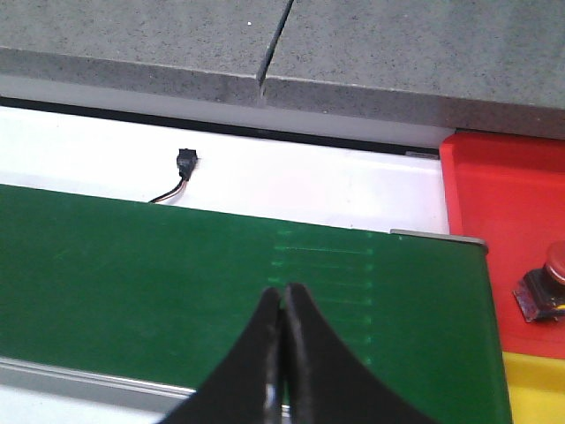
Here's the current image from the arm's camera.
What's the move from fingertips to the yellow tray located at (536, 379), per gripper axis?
Right by 19.6 centimetres / down by 17.9 centimetres / forward by 17.6 centimetres.
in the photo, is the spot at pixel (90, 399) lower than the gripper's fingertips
Yes.
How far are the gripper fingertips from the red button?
31.2 centimetres.
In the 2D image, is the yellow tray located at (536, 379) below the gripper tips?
Yes.
